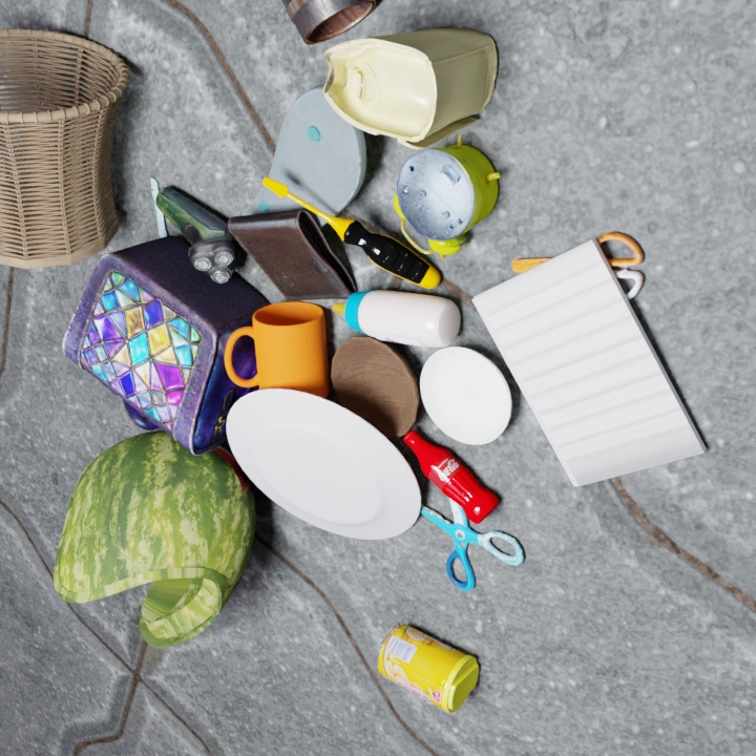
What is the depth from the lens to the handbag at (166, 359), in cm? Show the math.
Opposite edges: (78, 307), (248, 390)
True span across the view ≈ 22.1 cm
Apparent span = √((248 - 78)² + (390 - 307)²) = 189 px
Focal length ≈ 960 px
Distance from the camera = focal length × true span / apparent span = 960 × 22.1 / 189 = 112.3 cm
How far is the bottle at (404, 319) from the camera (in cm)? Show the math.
Opposite edges: (331, 309), (461, 324)
True span across the view ≈ 13.2 cm
Apparent span = √((461 - 331)² + (324 - 309)²) = 131 px
Distance from the camera = focal length × true span / apparent span = 960 × 13.2 / 131 = 96.7 cm
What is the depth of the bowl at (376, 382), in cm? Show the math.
Opposite edges: (334, 354), (418, 413)
True span across the view ≈ 10.9 cm
Apparent span = √((418 - 334)² + (413 - 354)²) = 103 px
Distance from the camera = focal length × true span / apparent span = 960 × 10.9 / 103 = 101.6 cm
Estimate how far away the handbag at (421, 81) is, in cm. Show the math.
Opposite edges: (323, 90), (498, 66)
True span across the view ≈ 15.1 cm
Apparent span = √((498 - 323)² + (90 - 66)²) = 177 px
Distance from the camera = focal length × true span / apparent span = 960 × 15.1 / 177 = 81.9 cm
